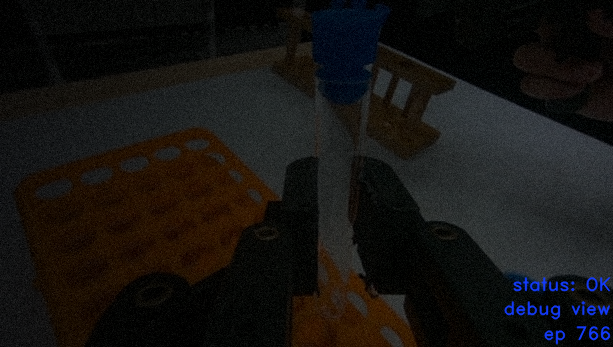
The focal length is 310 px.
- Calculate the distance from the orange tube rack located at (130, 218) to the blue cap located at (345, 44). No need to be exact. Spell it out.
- Sixteen centimetres
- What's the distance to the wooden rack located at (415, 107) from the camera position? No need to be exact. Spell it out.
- Thirty-two centimetres
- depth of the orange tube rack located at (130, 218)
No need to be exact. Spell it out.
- Eighteen centimetres
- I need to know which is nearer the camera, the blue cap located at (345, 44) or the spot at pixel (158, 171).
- The blue cap located at (345, 44)
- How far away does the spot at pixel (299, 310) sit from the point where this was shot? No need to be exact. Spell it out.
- Fifteen centimetres
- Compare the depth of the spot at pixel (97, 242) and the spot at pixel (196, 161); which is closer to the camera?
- The spot at pixel (97, 242)
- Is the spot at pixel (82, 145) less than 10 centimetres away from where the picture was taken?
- No
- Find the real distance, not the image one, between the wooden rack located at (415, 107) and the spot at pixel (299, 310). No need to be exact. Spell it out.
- Twenty-four centimetres
